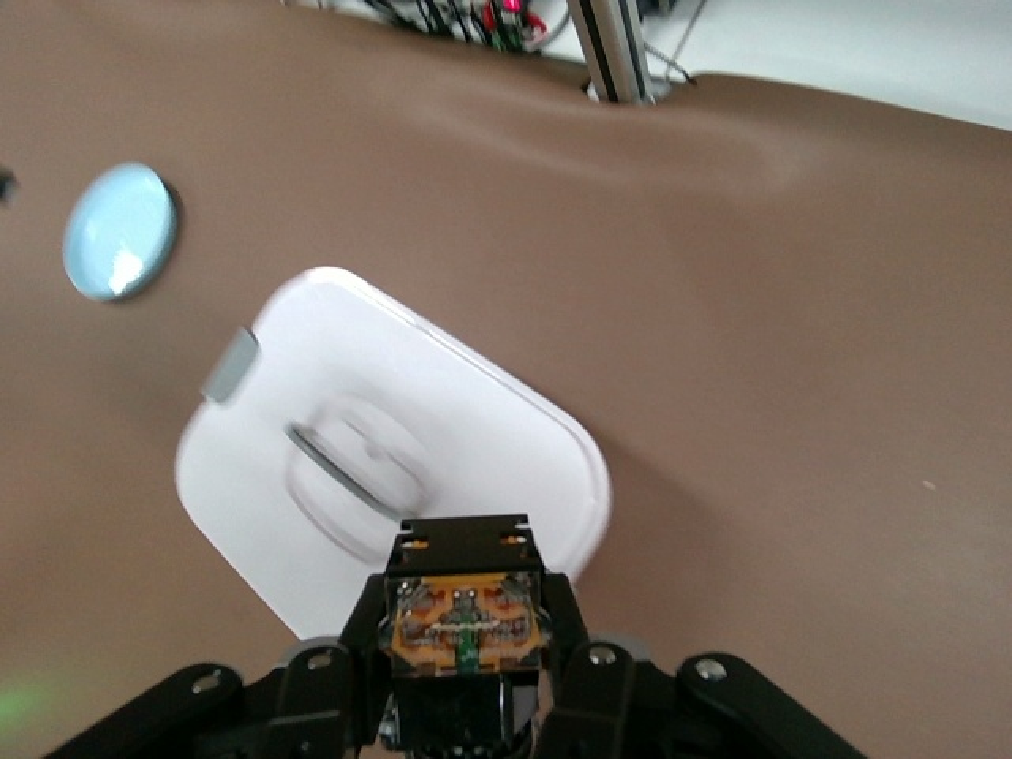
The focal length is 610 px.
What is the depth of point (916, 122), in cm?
50.6
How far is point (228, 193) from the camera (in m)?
0.769
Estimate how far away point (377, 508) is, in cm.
42.9
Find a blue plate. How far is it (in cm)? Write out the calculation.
Location: (120, 228)
Endpoints: (89, 297), (151, 171)
Size in the image = √((151 − 89)² + (297 − 171)²) = 140 px
True size ≈ 18.7 cm
Depth = focal length × true size / size in the image = 610 × 18.7 / 140 = 81.5 cm
